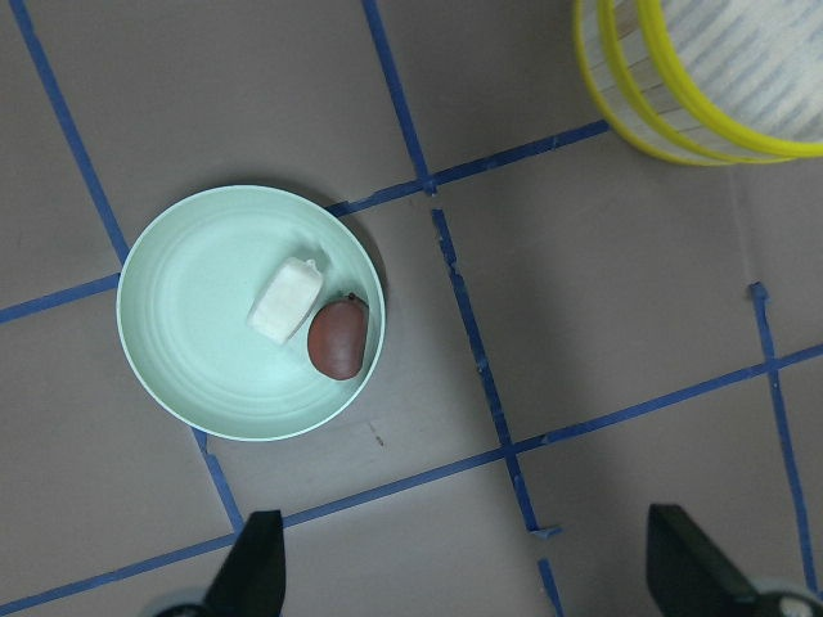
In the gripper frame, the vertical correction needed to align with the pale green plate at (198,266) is 57 mm up.
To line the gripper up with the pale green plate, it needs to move 182 mm left.
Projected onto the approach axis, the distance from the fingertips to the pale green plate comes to 308 mm.
